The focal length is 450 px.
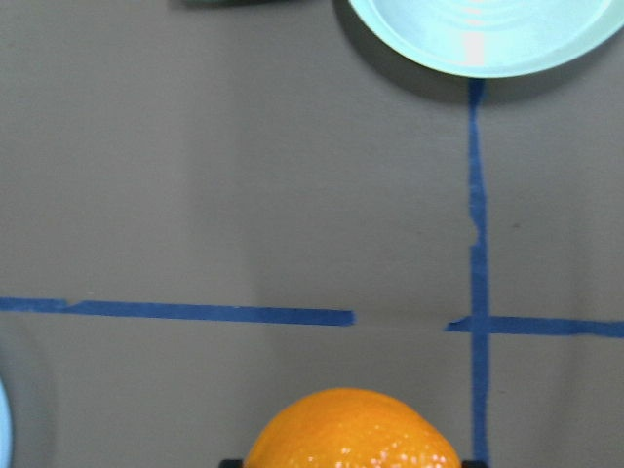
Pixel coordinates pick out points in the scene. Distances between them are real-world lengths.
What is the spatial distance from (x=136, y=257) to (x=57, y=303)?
7.1cm

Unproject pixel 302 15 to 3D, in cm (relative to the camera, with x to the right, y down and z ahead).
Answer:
(-0.7, -14.9, 30.9)

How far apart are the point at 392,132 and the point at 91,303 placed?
0.244 m

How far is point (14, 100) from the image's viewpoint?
0.355 metres

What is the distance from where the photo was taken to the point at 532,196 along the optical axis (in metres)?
0.270

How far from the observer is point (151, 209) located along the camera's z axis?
1.057 ft

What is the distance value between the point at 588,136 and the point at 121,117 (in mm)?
313

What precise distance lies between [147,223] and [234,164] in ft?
0.251

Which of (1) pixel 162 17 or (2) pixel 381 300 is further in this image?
(1) pixel 162 17

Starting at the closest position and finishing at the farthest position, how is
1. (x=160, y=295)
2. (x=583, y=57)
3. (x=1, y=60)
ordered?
1. (x=583, y=57)
2. (x=160, y=295)
3. (x=1, y=60)

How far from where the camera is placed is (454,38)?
0.283 m

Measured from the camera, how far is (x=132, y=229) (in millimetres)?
324

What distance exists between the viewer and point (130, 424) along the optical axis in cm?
31.2

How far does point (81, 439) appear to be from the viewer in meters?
0.318

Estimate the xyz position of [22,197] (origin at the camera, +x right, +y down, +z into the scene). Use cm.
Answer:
(-22.3, -2.7, 34.6)

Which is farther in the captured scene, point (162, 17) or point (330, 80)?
point (162, 17)

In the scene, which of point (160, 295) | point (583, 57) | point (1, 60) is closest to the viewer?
point (583, 57)

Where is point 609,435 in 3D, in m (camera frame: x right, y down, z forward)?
(0.167, 0.114, 0.252)

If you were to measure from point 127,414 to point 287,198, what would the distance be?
0.188 meters

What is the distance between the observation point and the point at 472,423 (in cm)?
26.7

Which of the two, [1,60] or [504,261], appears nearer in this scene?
[504,261]

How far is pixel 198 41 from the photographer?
0.324 m

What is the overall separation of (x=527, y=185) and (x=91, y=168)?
302mm
